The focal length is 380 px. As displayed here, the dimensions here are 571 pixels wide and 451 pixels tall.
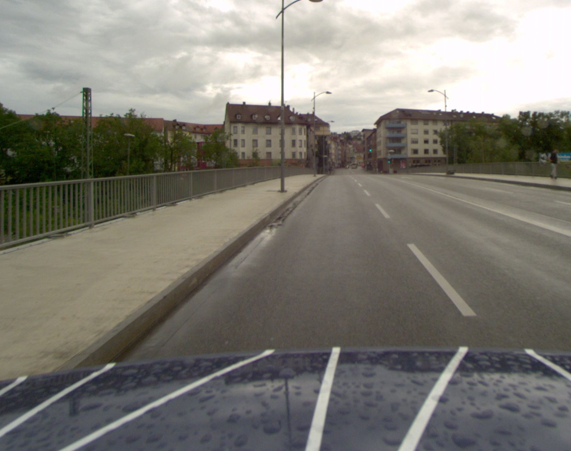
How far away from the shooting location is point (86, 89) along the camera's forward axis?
2633cm

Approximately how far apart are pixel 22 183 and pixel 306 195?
68.5 m

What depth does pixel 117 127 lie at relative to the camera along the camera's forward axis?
232ft

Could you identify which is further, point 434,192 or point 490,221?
point 434,192

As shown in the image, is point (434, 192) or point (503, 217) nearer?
point (503, 217)

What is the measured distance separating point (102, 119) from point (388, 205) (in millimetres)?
68037

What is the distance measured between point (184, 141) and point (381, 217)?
6313cm

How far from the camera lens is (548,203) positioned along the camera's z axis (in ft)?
37.6

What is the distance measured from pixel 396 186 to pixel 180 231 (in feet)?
45.8

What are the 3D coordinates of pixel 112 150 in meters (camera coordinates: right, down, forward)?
(-32.00, -14.47, 74.84)

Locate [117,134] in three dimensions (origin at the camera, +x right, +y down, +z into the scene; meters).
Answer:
(-29.96, -16.80, 71.27)

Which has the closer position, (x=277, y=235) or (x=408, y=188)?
(x=277, y=235)

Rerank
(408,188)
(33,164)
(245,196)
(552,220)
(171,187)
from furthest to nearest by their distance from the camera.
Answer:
(33,164), (408,188), (245,196), (171,187), (552,220)

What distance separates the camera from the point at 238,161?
263ft

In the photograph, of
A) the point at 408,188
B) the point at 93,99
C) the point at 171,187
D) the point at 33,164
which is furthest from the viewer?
the point at 33,164

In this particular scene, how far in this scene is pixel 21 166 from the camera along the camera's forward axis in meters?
61.0

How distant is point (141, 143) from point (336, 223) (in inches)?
2552

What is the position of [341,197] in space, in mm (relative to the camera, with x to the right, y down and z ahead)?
(2380, -1148, 15468)

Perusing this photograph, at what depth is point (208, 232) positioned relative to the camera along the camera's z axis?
8.29m

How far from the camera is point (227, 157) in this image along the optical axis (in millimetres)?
76498

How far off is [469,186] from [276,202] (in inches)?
444

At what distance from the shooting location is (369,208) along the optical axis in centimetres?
1173

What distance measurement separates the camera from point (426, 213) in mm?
10246
